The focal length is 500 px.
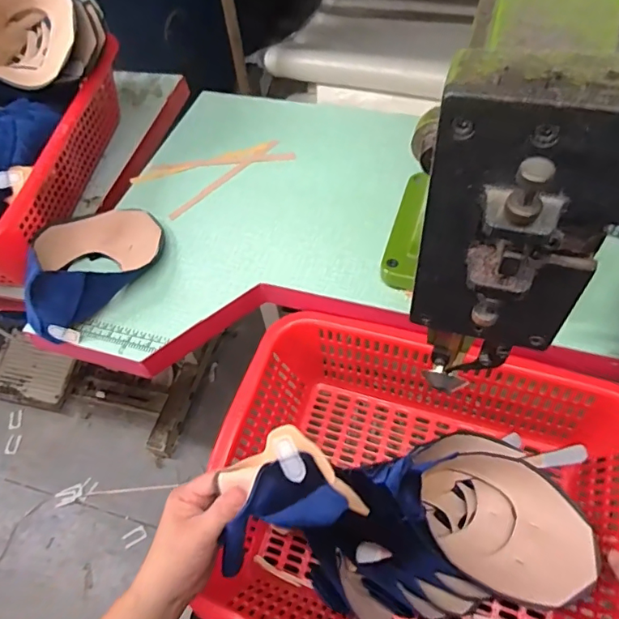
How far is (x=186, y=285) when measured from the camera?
0.600 metres

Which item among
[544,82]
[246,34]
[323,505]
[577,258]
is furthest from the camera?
[246,34]

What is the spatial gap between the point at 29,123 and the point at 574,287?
638mm

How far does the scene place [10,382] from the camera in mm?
1312

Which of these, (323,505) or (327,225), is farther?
(327,225)

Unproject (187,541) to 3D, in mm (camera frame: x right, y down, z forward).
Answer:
(-98, 187, 400)

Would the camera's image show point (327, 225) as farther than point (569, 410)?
Yes

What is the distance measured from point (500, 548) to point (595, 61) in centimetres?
48.3

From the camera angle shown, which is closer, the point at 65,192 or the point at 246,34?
the point at 65,192

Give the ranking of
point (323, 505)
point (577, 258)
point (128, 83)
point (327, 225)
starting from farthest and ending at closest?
point (128, 83) > point (327, 225) > point (323, 505) > point (577, 258)

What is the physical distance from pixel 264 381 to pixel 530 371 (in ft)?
0.968

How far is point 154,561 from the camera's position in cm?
40.0

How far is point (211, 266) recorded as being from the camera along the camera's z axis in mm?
613

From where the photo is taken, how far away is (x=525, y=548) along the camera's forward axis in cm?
49.7

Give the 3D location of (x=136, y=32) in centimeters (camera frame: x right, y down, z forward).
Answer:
(-47.9, -76.8, 137.0)

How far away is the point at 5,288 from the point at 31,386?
2.519 feet

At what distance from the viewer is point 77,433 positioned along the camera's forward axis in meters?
1.267

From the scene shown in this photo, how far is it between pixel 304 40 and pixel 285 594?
1.597 metres

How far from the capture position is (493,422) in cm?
61.0

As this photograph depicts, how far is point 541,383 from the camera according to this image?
0.533 meters

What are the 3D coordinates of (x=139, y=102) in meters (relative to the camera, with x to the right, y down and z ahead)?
(-0.279, -0.341, 0.814)

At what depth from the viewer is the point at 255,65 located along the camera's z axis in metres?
1.572

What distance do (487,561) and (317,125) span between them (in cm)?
61.6
